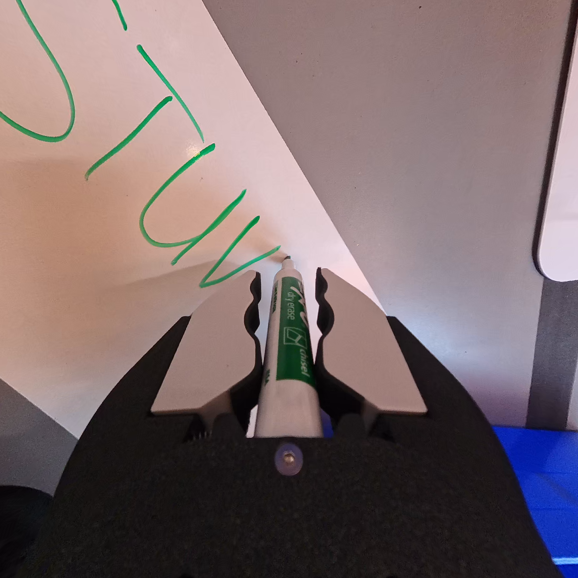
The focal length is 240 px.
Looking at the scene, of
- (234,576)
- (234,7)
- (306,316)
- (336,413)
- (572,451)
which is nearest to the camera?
(234,576)

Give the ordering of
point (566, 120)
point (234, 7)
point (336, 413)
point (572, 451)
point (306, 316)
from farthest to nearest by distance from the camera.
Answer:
1. point (572, 451)
2. point (566, 120)
3. point (234, 7)
4. point (306, 316)
5. point (336, 413)

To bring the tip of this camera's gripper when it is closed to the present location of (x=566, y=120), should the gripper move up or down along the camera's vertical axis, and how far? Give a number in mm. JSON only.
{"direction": "up", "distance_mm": 106}

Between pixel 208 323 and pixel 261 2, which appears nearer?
pixel 208 323

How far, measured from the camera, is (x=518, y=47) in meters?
0.153

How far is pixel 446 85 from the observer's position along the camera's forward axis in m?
0.152

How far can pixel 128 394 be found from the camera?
66 millimetres

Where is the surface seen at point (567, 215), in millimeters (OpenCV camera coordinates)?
(209, -55, 182)

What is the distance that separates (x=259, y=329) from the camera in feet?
0.565

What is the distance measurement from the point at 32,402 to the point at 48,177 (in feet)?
0.475

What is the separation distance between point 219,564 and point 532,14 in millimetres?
289

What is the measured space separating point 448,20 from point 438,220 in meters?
0.115

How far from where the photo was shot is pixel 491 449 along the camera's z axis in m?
0.055

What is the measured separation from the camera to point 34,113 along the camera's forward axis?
0.125 meters

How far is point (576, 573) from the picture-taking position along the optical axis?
9.66 inches

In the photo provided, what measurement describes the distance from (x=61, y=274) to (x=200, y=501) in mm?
164

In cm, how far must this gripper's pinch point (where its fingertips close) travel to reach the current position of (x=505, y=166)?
17.3

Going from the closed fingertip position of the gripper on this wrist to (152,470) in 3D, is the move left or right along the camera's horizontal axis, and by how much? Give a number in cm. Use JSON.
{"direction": "left", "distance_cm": 2.7}

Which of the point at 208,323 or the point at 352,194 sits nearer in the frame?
the point at 208,323

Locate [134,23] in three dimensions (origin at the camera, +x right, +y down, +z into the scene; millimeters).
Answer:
(-78, -135, 123)

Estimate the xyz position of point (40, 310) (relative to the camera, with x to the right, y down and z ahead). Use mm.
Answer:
(-152, 13, 148)

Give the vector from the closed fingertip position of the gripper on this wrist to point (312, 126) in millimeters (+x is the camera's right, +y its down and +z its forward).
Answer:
(14, -90, 3)

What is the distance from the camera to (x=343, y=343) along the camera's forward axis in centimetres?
8.2

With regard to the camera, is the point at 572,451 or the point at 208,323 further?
the point at 572,451

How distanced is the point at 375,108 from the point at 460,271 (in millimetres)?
130

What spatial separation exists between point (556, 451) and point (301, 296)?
272 mm

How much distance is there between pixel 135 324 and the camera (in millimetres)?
159
